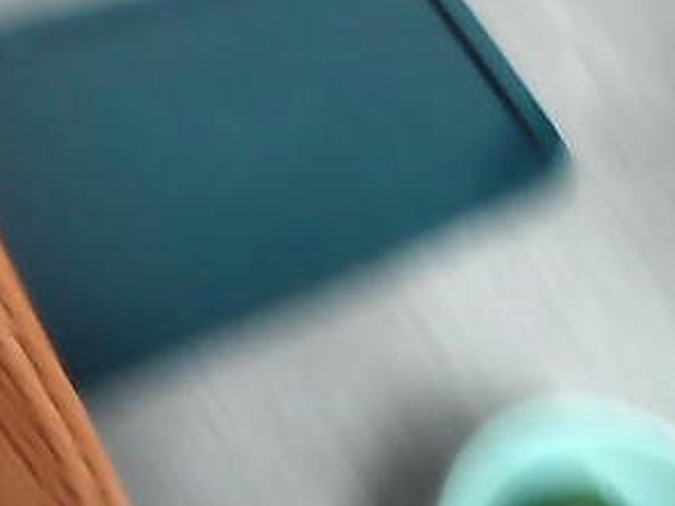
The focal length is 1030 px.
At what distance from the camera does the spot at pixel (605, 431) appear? 0.356 m.
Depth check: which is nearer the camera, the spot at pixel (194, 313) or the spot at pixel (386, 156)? The spot at pixel (194, 313).
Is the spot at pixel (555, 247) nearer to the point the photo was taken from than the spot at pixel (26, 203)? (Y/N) N.
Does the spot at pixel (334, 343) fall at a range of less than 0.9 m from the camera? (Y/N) Y.
